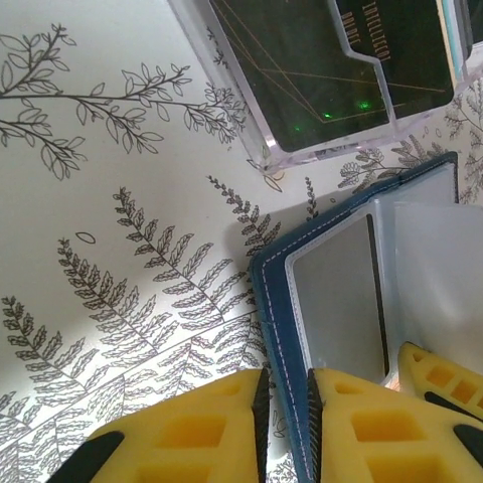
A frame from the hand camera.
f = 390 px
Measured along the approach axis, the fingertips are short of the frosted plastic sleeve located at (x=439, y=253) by 3.3 in.
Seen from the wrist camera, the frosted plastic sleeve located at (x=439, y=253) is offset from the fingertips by 2.6 in right.
